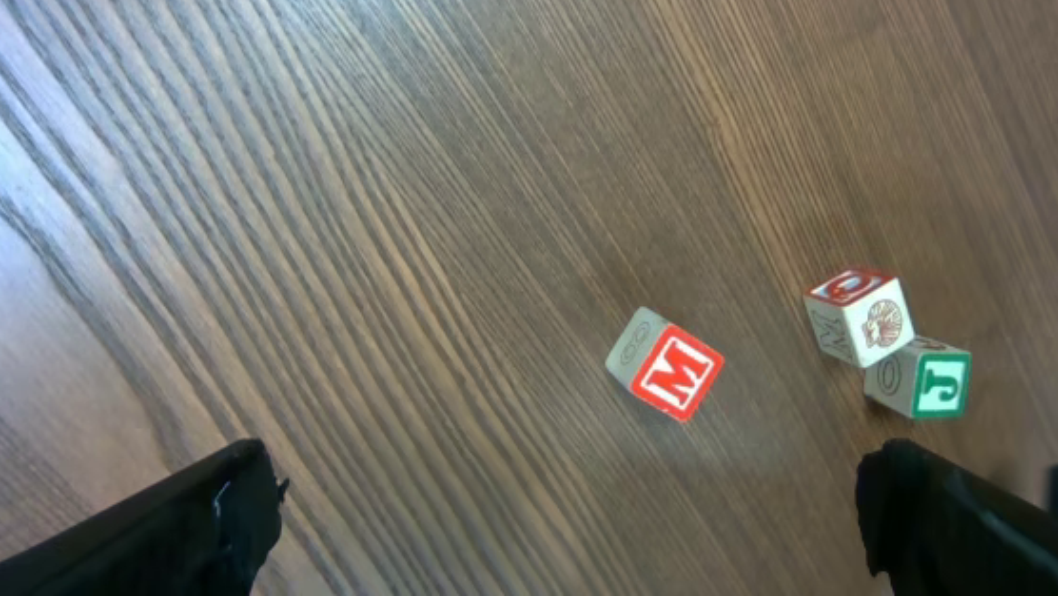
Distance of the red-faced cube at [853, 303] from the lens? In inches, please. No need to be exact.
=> 10 inches
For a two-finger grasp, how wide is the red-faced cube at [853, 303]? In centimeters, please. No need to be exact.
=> 4 centimeters
